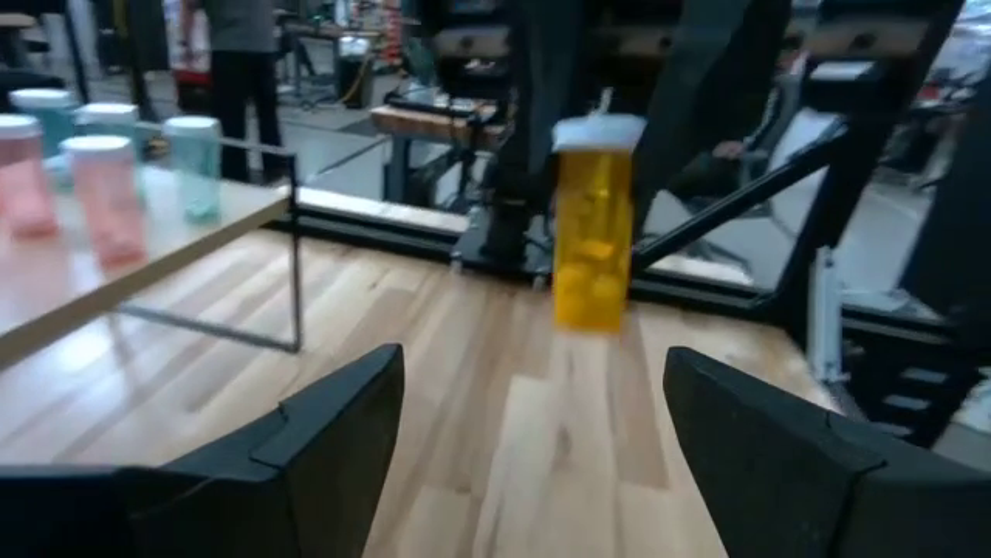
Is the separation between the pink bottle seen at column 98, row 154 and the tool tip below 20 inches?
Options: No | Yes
Yes
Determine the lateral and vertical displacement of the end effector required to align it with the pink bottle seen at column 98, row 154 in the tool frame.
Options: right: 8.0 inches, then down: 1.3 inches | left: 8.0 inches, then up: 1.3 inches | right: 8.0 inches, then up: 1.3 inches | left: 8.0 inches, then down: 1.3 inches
left: 8.0 inches, then up: 1.3 inches
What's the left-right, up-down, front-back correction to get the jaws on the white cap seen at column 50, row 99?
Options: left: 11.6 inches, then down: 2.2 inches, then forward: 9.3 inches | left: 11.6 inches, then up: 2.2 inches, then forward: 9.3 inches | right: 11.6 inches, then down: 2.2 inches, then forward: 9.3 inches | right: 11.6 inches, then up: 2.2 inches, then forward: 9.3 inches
left: 11.6 inches, then up: 2.2 inches, then forward: 9.3 inches
